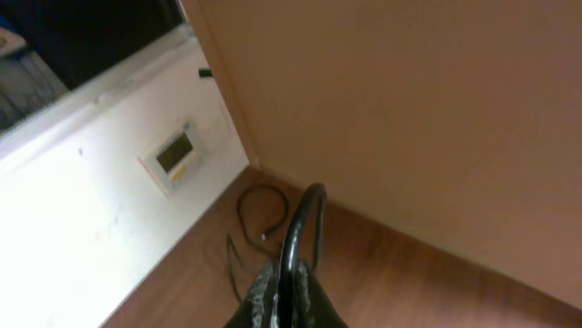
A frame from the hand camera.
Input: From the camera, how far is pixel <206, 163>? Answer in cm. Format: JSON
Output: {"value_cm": 70.9}
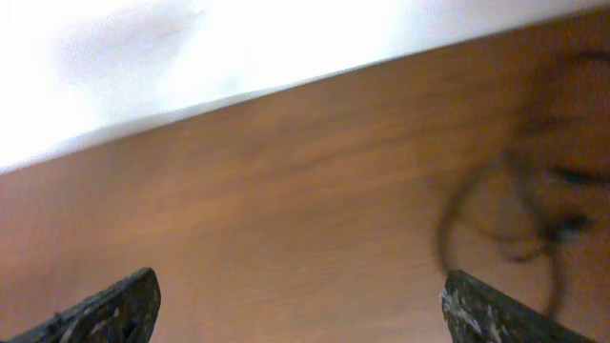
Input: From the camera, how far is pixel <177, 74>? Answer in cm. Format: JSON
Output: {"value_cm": 32.7}
